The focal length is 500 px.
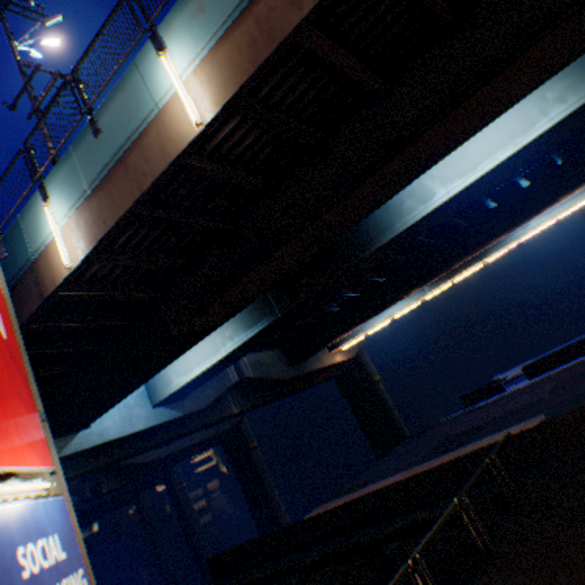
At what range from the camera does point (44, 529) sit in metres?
6.13

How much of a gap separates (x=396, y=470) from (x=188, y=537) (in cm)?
4528

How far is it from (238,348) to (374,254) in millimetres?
7117

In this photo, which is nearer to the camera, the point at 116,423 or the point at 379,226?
the point at 379,226

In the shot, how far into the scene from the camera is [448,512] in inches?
396

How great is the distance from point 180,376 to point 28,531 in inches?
666

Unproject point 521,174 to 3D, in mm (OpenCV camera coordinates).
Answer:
(10646, -5631, 23526)

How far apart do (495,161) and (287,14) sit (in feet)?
29.7

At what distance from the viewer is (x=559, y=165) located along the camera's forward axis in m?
23.6

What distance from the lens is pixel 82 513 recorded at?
5812 centimetres

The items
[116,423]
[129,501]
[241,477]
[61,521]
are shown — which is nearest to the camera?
[61,521]

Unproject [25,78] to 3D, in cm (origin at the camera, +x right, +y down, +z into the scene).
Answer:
(-770, -618, 1356)

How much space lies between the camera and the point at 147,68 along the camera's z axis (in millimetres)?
9777

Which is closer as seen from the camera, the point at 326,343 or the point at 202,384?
the point at 202,384

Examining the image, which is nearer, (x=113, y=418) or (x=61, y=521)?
(x=61, y=521)

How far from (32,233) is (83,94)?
3942 millimetres

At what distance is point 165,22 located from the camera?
31.0ft

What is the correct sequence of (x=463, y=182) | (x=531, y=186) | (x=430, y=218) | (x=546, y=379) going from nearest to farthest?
1. (x=463, y=182)
2. (x=430, y=218)
3. (x=531, y=186)
4. (x=546, y=379)

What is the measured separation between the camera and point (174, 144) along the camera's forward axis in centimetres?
951

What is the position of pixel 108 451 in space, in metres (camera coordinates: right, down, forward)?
(-8.19, 6.90, 22.48)

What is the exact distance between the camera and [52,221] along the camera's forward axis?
38.7ft

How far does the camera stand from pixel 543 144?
49.3ft

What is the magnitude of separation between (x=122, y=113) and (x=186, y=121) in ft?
6.47
